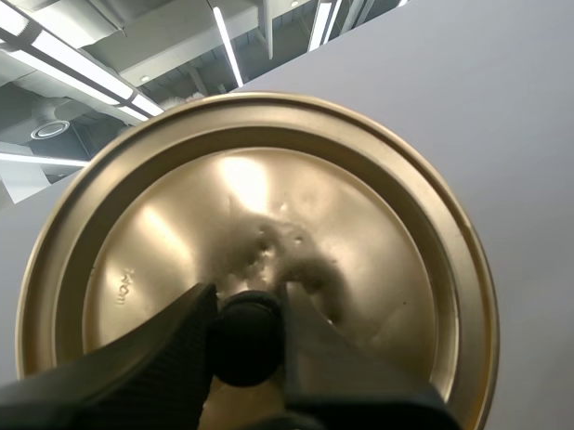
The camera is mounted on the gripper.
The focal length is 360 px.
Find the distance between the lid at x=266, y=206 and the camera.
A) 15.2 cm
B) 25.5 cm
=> A
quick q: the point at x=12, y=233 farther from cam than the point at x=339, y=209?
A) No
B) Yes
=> B
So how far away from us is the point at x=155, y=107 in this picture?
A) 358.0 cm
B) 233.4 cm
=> A
